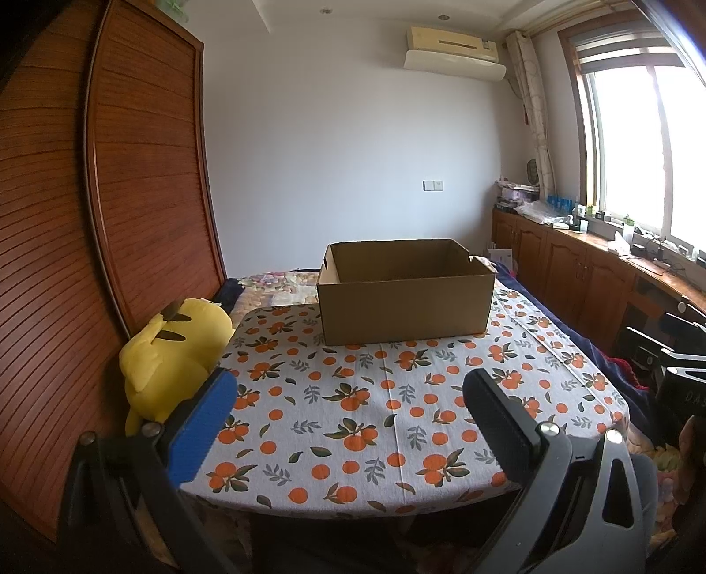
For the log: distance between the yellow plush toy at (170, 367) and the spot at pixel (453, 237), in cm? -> roughly 226.3 cm
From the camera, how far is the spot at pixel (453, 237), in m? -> roughly 2.224 m
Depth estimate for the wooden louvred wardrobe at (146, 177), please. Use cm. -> roughly 63.9 cm
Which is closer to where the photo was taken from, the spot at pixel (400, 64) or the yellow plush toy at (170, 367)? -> the yellow plush toy at (170, 367)
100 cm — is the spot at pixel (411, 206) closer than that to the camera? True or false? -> false
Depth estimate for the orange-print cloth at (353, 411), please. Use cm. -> roughly 33.3 cm
